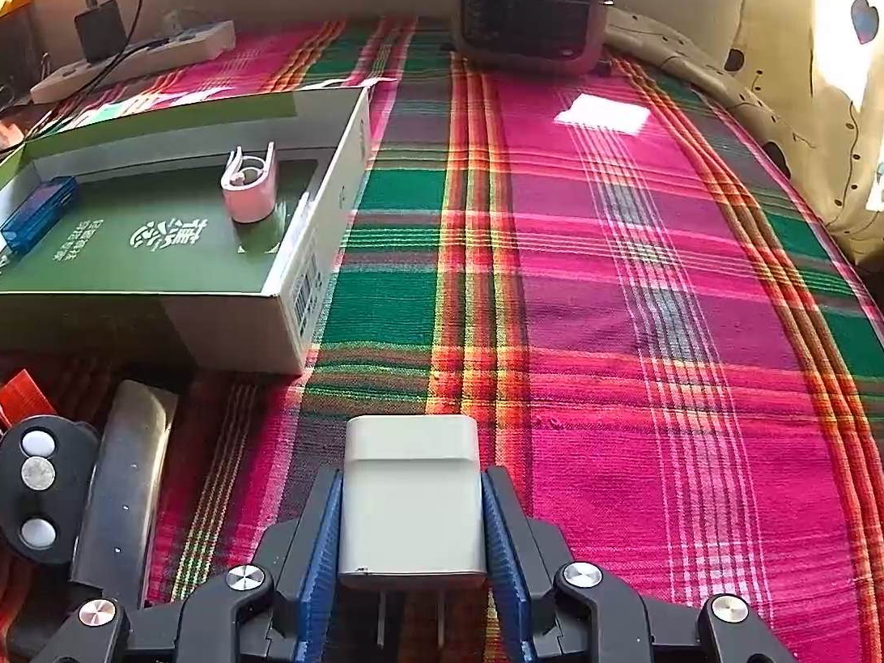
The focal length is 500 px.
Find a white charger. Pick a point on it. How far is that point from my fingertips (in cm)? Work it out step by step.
Where the fingertips would meet: at (409, 494), depth ≈ 12.9 cm
White charger: at (412, 503), depth ≈ 10.9 cm
Ahead = object depth − fingertip depth = 10.9 − 12.9 = -2.0 cm
Right of the fingertips ≈ 0.0 cm
Down from the fingertips ≈ -0.4 cm
Straight-line distance = √(ahead² + right² + down²) = √((-2.0)² + 0.0² + (-0.4)²) = 2.0 cm
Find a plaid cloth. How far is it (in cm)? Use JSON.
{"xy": [653, 268], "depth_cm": 18.1}
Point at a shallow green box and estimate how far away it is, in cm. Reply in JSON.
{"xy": [281, 316], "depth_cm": 13.3}
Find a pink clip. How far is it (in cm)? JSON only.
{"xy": [248, 187], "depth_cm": 19.3}
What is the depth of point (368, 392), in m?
0.150
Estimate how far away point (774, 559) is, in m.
0.106
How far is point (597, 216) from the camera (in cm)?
20.4
